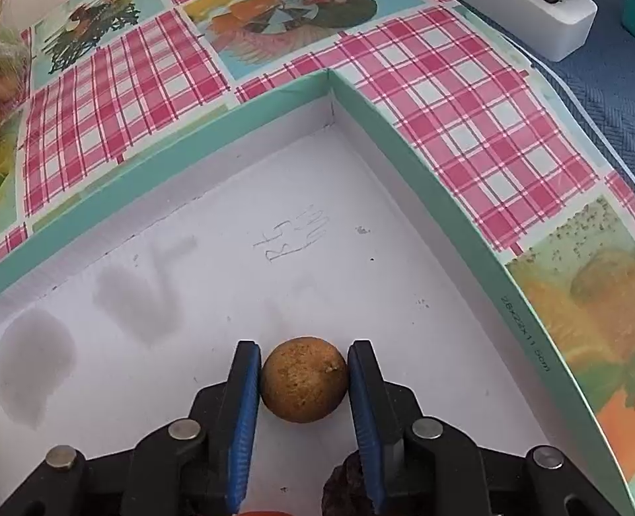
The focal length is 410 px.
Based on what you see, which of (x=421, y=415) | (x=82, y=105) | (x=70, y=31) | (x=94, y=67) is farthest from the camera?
(x=70, y=31)

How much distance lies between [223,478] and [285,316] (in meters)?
0.076

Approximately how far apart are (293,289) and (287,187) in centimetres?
4.1

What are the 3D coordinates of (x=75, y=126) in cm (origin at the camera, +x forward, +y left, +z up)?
(18.4, 13.1, 7.1)

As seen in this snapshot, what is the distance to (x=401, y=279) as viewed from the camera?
139mm

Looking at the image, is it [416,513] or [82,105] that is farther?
[82,105]

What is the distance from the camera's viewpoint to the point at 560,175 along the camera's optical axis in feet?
0.491

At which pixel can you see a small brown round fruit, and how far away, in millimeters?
[303, 379], 105 millimeters

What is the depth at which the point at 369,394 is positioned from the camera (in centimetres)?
8.8

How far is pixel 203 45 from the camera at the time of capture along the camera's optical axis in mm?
193

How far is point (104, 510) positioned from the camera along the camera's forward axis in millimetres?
61

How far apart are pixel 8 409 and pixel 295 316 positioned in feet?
0.462

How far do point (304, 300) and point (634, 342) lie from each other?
0.133 meters

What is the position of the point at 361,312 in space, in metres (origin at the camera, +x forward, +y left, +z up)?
(0.136, -0.015, -0.019)

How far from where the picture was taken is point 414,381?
126 millimetres

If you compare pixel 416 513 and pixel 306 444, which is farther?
pixel 306 444

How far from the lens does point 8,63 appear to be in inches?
7.43

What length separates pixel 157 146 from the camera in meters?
0.169
